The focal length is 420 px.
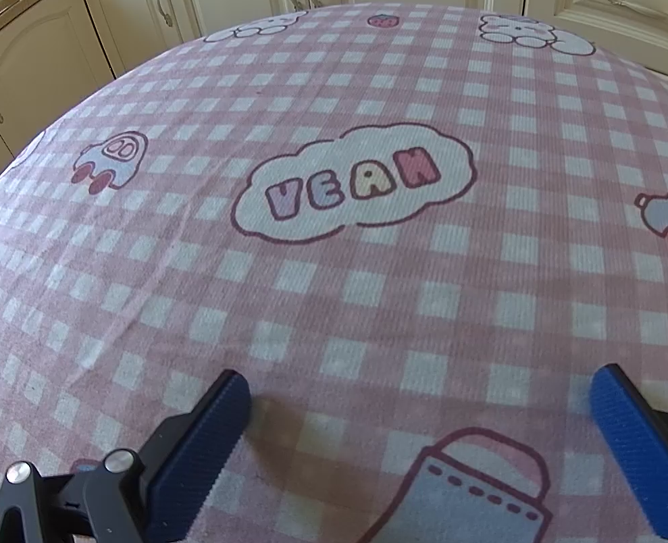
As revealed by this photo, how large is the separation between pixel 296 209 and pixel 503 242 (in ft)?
0.257

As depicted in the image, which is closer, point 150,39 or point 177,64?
point 177,64

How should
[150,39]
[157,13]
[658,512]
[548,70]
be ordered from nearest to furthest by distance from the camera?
1. [658,512]
2. [548,70]
3. [157,13]
4. [150,39]

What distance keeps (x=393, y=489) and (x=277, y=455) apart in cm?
3.3

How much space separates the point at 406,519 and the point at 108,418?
0.102m

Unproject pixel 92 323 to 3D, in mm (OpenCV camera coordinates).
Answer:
(-99, 21, 147)

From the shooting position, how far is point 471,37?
0.220m

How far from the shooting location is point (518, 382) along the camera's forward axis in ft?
0.351

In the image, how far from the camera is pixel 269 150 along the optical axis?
0.602 ft

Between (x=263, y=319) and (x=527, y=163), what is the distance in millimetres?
119

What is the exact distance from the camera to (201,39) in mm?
286

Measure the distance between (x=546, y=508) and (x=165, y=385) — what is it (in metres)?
0.120

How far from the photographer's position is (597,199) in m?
0.136

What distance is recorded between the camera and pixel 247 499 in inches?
4.06

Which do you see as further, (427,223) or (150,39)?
(150,39)

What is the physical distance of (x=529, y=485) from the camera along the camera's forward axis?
0.090 metres

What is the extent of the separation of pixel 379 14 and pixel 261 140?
15.1 centimetres

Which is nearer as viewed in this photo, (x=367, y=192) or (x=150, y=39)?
(x=367, y=192)

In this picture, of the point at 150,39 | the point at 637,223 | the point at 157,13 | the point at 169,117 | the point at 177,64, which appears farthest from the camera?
the point at 150,39

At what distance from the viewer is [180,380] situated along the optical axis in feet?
0.418

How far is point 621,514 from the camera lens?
0.077 m

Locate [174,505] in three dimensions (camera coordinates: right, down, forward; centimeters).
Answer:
(-3.6, 4.9, 7.4)

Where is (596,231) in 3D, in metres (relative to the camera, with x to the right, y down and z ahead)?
(0.094, -0.014, 0.129)
